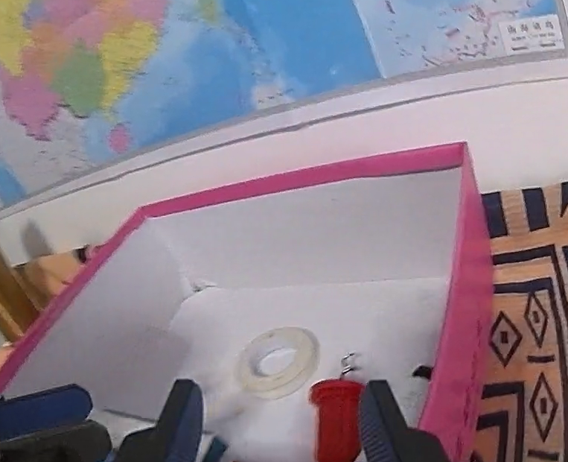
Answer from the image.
Operator: am i right that point <539, 421> is further from camera than point <407, 173>
Return a boolean.
Robot: False
Operator: the depth at point <292, 238>? Answer in a sentence.
Robot: Relative to the camera, point <292, 238> sits at a depth of 35 cm.
Operator: What's the distance to point <420, 150> from the camera position? Tell me briefly.
Robot: From the lens, point <420, 150> is about 27 cm away.
Operator: If I'm looking through this camera, how far away is point <214, 288>? Tell me briefly.
Robot: Point <214, 288> has a depth from the camera of 44 cm.
Operator: What's the range from the camera to point <29, 141>? Tell me briefly.
Robot: Point <29, 141> is at a depth of 51 cm.
